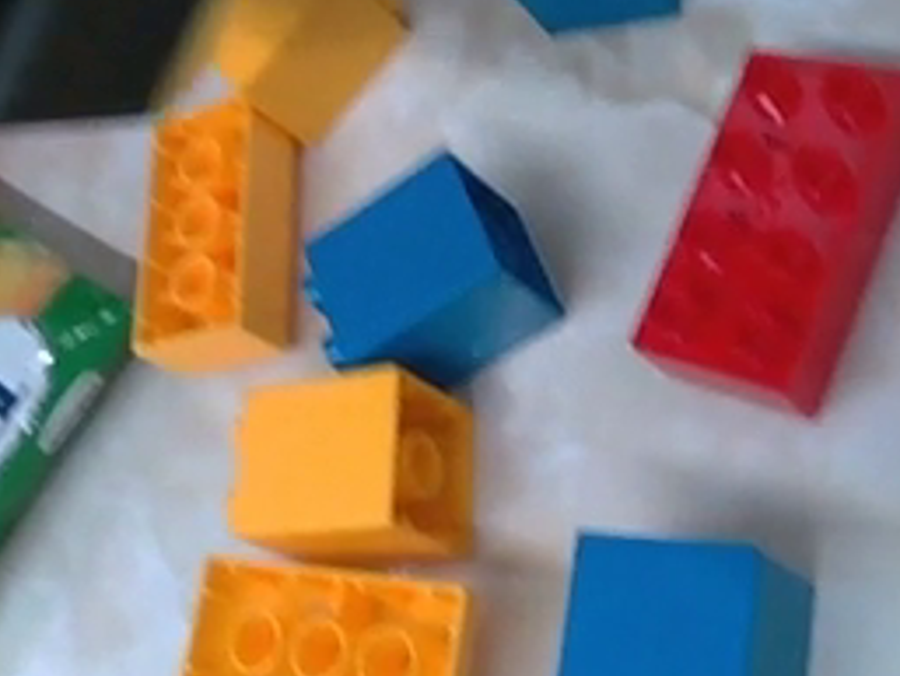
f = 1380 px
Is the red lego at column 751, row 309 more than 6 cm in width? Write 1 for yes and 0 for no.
0
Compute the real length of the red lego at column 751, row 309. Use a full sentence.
Physically, the red lego at column 751, row 309 is about 6 cm in length.
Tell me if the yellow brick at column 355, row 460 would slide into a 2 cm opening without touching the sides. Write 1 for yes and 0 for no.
0
